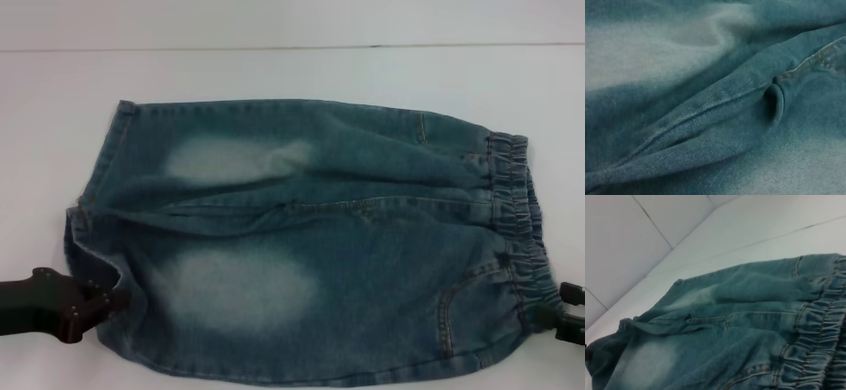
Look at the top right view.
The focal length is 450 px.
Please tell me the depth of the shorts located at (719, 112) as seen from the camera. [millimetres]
That's 283 millimetres.
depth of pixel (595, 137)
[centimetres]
Somewhere near 25.5 centimetres.
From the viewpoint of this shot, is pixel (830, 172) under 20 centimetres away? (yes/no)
No.
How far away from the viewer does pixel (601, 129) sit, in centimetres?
Roughly 25.9 centimetres.
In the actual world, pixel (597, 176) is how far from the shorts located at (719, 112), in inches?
Close to 3.7 inches.
